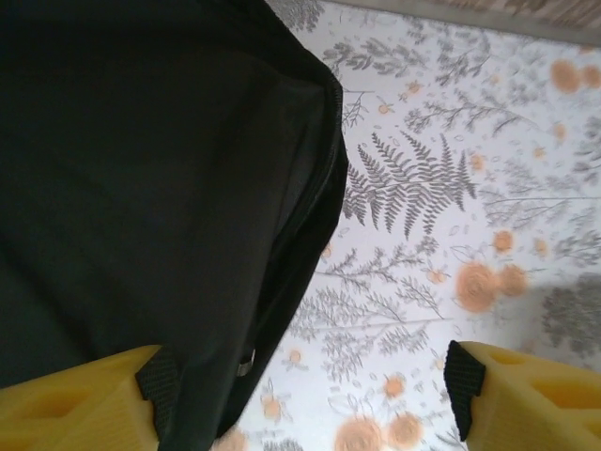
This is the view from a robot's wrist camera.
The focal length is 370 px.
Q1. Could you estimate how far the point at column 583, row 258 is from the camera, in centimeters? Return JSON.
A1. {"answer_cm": 37.6}

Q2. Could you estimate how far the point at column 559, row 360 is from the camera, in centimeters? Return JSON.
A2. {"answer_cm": 35.2}

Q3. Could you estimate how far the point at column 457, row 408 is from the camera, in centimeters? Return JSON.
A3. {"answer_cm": 8.6}

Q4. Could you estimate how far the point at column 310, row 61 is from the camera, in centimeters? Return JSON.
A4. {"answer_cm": 22.1}

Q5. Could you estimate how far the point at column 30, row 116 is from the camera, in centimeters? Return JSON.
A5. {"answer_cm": 21.0}

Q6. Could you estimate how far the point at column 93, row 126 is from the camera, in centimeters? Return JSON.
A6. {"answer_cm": 21.4}

